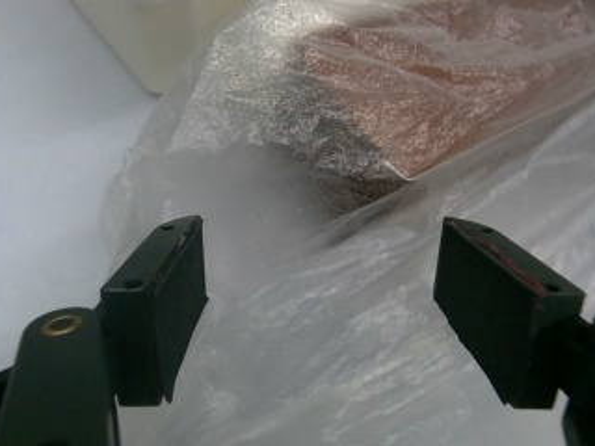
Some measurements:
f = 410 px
Question: Depth to the spot at pixel (x=101, y=348), please. Use centimeters.
Answer: ~5.9 cm

Question: Quick one: depth of the spot at pixel (x=41, y=160), in centimeters?
Answer: ~14.1 cm

Question: Which of these is closer to the viewer: the spot at pixel (x=484, y=318) or the spot at pixel (x=181, y=62)?
Answer: the spot at pixel (x=484, y=318)

